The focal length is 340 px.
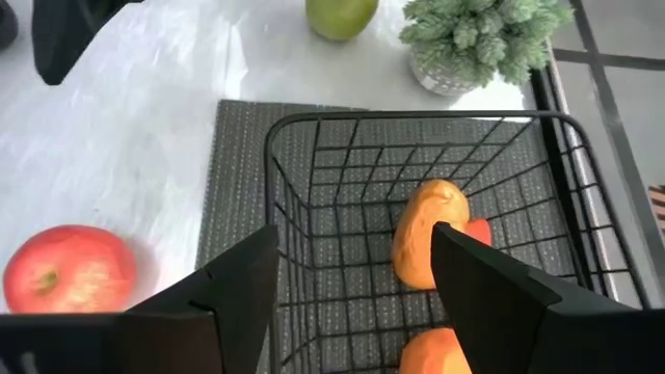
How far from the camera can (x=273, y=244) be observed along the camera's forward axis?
9.2 centimetres

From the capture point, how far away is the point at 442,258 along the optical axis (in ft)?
0.31

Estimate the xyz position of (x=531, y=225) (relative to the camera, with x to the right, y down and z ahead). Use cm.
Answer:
(20.0, 4.1, 33.2)

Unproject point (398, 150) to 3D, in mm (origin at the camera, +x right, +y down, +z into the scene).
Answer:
(72, -36, 357)

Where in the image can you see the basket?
(311,187)

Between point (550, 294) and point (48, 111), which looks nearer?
point (550, 294)

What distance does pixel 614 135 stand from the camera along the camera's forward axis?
154.2cm

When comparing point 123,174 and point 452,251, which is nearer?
point 452,251

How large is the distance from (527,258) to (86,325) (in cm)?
37.4

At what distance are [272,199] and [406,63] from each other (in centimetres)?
28.1

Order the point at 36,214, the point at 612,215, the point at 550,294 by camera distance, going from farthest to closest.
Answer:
the point at 36,214, the point at 612,215, the point at 550,294

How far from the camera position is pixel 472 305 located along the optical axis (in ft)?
0.26

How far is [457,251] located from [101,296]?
0.24 m

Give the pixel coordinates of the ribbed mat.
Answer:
[234,197]

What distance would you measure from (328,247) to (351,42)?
0.804 ft

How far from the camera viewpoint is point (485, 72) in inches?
11.83

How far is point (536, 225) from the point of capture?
34.3 centimetres

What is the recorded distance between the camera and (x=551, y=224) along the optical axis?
345 mm

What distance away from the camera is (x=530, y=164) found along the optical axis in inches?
14.53
